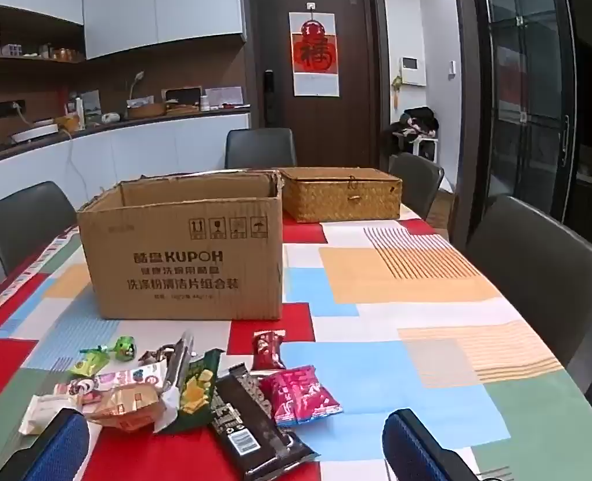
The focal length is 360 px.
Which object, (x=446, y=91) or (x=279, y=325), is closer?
(x=279, y=325)

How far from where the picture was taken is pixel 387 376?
32.6 cm

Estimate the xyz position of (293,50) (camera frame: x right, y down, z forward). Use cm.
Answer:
(3.9, -139.9, 236.1)

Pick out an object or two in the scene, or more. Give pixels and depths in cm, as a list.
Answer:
- pink packet (301, 395): 26.9 cm
- woven basket (339, 191): 74.5 cm
- black packet (255, 436): 23.9 cm
- gold packet (127, 407): 22.5 cm
- open cardboard box (185, 252): 37.0 cm

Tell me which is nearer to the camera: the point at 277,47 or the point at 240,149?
the point at 240,149

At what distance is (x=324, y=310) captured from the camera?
43.9cm

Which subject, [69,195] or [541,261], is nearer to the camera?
[541,261]

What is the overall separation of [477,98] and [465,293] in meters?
1.750

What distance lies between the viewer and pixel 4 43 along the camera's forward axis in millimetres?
1260

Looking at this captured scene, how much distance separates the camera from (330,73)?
2.440m

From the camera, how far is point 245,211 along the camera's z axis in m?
0.356

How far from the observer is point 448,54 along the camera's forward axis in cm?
189.2

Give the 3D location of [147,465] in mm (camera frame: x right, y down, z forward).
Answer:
(-110, 170, 217)

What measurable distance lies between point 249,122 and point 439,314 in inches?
75.56

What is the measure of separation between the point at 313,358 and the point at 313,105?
96.19 inches

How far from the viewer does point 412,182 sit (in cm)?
99.5

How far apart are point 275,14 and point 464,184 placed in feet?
5.631

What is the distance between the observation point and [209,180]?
485mm
